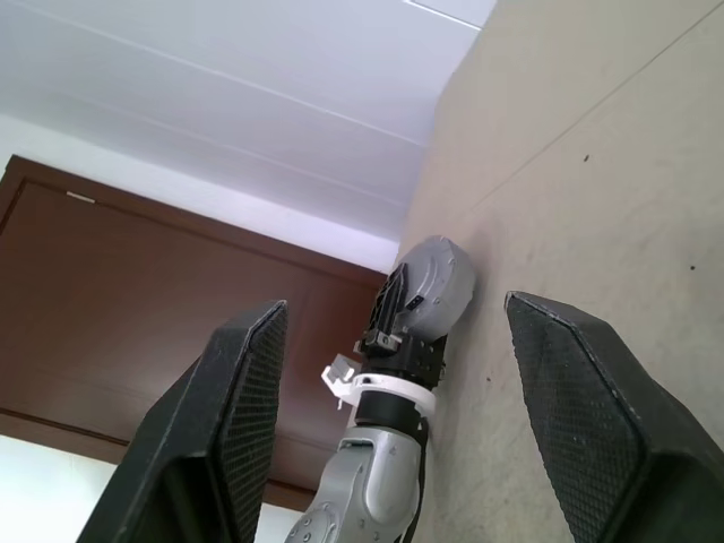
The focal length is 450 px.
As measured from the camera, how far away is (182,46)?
871 mm

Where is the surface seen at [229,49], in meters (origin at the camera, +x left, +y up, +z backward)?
(0.246, 0.431, -0.861)

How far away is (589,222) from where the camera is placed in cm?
22.3

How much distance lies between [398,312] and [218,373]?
10.79 inches

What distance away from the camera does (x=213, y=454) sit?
0.060 metres

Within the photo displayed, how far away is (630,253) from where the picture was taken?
0.617 feet

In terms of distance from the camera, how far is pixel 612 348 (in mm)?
72

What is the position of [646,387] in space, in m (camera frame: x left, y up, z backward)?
(-0.043, -0.017, -0.065)

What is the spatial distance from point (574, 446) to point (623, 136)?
196 mm

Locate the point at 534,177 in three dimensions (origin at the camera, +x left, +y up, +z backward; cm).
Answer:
(-12.1, 6.4, -30.2)

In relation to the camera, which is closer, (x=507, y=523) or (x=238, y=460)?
(x=238, y=460)

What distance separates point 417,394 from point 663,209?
19.3cm

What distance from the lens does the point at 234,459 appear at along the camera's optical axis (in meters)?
0.065

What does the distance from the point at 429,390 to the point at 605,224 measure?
176 mm

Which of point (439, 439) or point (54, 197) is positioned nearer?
point (439, 439)

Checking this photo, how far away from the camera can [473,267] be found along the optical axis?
0.374 metres

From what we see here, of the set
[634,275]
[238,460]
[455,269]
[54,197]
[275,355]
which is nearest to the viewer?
[238,460]

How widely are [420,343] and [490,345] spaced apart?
5.2 cm

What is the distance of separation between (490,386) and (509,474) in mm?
60

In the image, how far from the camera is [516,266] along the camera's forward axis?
0.956 feet

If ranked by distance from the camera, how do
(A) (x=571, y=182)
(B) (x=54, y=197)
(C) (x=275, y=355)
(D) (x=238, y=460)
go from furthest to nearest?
(B) (x=54, y=197) > (A) (x=571, y=182) > (C) (x=275, y=355) > (D) (x=238, y=460)

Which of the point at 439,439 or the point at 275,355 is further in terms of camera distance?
the point at 439,439

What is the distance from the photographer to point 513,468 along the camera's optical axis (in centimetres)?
23.2
